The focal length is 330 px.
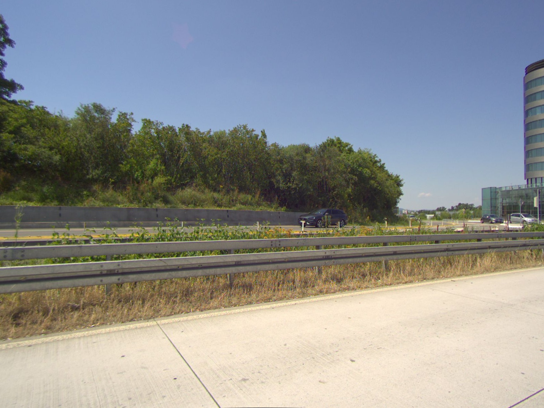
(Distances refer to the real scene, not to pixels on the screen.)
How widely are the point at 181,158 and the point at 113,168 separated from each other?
4544mm

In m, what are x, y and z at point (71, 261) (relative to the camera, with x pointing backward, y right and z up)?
(-5.32, -3.23, -0.89)

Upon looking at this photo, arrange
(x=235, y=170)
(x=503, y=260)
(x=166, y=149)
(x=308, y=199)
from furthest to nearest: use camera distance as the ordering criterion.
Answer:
(x=308, y=199)
(x=235, y=170)
(x=166, y=149)
(x=503, y=260)

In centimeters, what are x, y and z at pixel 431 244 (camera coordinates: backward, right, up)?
(-843, 397, -97)

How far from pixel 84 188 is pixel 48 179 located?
6.42 feet

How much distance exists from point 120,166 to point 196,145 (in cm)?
674

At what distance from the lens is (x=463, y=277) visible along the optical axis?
758 centimetres

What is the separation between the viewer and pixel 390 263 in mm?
8119

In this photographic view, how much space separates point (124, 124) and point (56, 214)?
24.5 ft

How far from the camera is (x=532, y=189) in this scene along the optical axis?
137ft

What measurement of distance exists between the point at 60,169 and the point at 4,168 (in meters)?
2.87

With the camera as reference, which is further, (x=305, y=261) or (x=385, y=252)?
(x=385, y=252)

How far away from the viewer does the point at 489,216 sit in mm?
53700

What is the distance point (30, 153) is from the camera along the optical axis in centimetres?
1853

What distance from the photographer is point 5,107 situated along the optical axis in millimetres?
19124

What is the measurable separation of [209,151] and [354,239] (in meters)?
20.1

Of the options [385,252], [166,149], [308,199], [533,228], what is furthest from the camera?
[308,199]

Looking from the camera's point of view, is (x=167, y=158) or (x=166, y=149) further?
(x=167, y=158)

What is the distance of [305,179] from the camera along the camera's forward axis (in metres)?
32.7

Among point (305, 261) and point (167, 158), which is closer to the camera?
point (305, 261)

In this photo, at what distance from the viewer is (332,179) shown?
114 ft

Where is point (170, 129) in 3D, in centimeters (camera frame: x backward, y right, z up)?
(-2490, -760, 539)

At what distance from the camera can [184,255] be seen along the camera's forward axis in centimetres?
616
